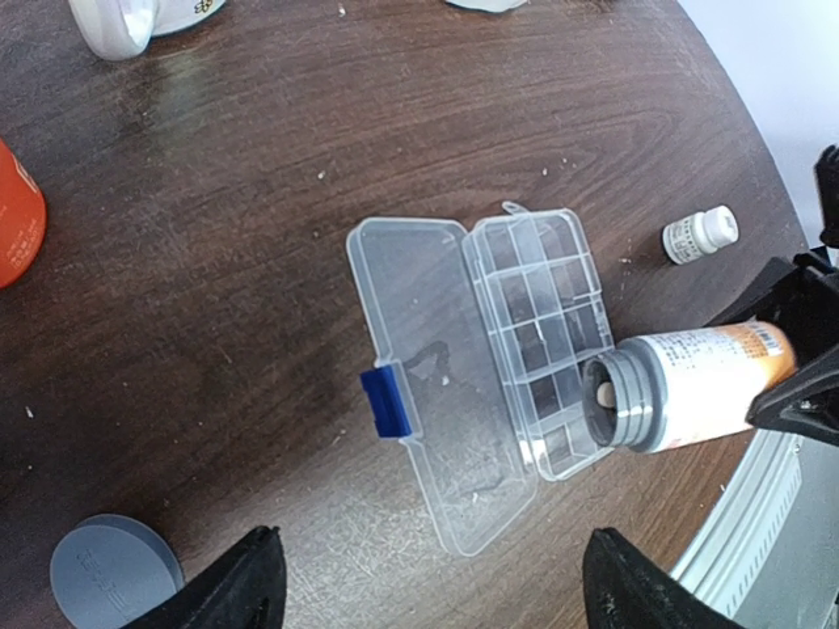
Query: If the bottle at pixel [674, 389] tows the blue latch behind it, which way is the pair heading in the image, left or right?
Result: right
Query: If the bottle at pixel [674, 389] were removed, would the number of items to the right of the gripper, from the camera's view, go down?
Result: yes
